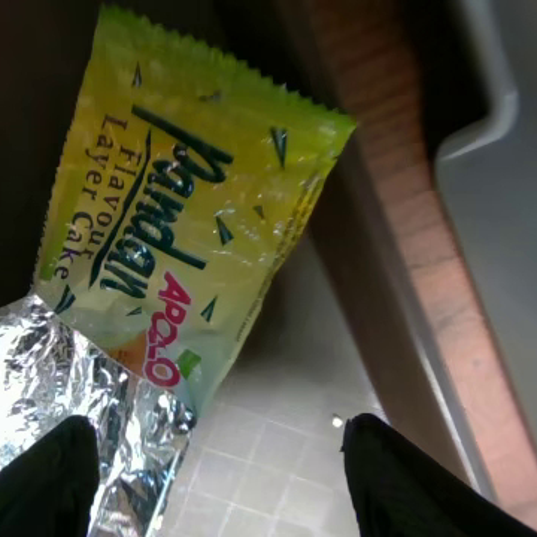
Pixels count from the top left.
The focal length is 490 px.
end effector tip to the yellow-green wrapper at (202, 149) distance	6 centimeters
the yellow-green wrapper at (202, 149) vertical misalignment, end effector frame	up by 5 centimeters
